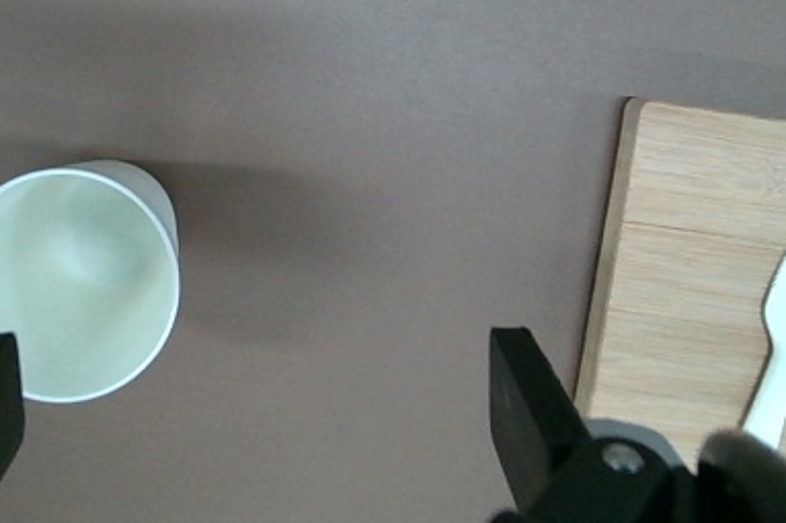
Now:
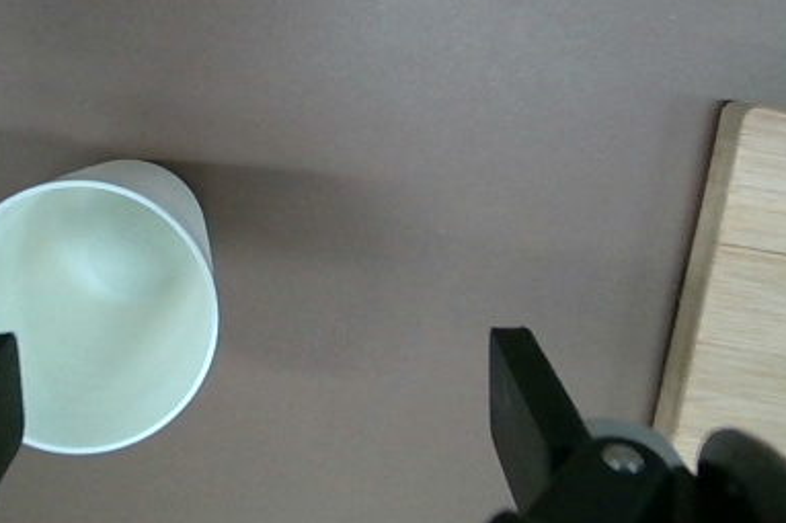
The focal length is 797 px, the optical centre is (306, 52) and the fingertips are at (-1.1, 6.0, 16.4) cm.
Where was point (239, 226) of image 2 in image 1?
[204, 216]
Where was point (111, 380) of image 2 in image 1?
[89, 346]
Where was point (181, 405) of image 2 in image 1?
[148, 360]
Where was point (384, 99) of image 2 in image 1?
[329, 103]
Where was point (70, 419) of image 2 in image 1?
[53, 376]
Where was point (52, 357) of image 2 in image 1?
[40, 330]
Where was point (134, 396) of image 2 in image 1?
[108, 358]
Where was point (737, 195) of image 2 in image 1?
[638, 178]
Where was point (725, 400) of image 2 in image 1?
[636, 361]
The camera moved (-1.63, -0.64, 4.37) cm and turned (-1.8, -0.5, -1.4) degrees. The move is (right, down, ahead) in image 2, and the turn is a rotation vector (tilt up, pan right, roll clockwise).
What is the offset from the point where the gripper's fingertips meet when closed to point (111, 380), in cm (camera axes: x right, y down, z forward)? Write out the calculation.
Same point in image 1: (89, 346)
Lens distortion: small
Corrected for the turn = (89, 346) rotated by (1.8, 0.5, 1.4) degrees = (92, 312)
Shift in y = 312 - 380 = -68 px
Pixels from centre = 312 - 52 = 260 px
Depth = (focal length * move down - pixels from centre * move ahead) / shift = (797 * (-0.64) - 260 * 4.37) / (-68) = (-510.08 - 1136.2) / (-68) = -1646.28 / (-68) = 24.2 cm
Right of the camera = (x - centre x) * depth / focal length = (111 - 306) * 24.2 / 797 = -5.9 cm
Down from the camera = (y - centre y) * depth / focal length = (380 - 52) * 24.2 / 797 = 10.0 cm
From the fingertips = (right, down, depth) - fingertips = (-5.9, 10.0, 24.2) - (-1.1, 6.0, 16.4) = (-4.8, 4.0, 7.8) cm
Would the fingertips close on that exact spot? no
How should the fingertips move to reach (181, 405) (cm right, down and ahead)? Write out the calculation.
Same point in image 1: (148, 360)
Lens distortion: small
Corrected for the turn = (148, 360) rotated by (1.8, 0.5, 1.4) degrees = (150, 327)
Shift in y = 327 - 405 = -78 px
Pixels from centre = 327 - 52 = 275 px
Depth = (focal length * move down - pixels from centre * move ahead) / shift = (797 * (-0.64) - 275 * 4.37) / (-78) = (-510.08 - 1201.75) / (-78) = -1711.83 / (-78) = 21.9 cm
Right of the camera = (x - centre x) * depth / focal length = (181 - 306) * 21.9 / 797 = -3.4 cm
Down from the camera = (y - centre y) * depth / focal length = (405 - 52) * 21.9 / 797 = 9.7 cm
From the fingertips = (right, down, depth) - fingertips = (-3.4, 9.7, 21.9) - (-1.1, 6.0, 16.4) = (-2.3, 3.7, 5.5) cm
Would the fingertips close on that exact spot? no
